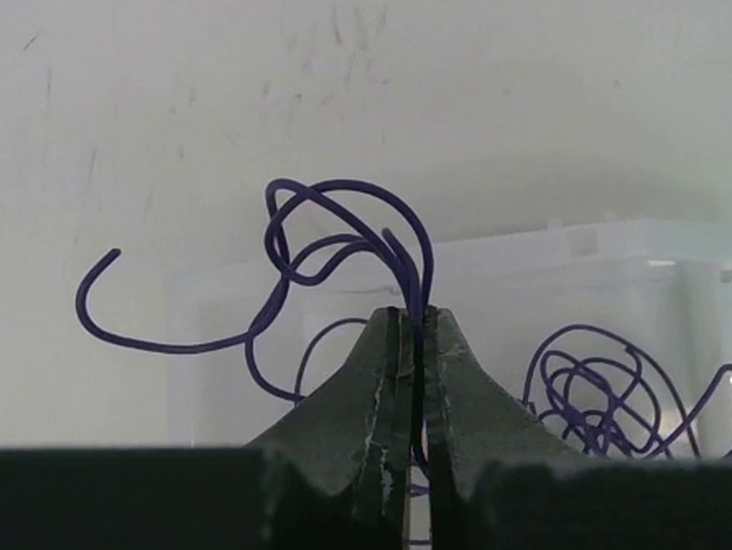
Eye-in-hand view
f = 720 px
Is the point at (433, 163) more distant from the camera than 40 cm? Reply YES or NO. NO
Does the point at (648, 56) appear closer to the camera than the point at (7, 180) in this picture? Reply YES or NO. YES
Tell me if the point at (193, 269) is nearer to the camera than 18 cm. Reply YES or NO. NO
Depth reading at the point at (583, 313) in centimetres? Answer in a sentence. The camera is separated from the point at (583, 313) by 25.6 cm.
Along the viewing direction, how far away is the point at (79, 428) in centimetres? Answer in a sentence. The distance from the camera to the point at (79, 428) is 32.9 cm.
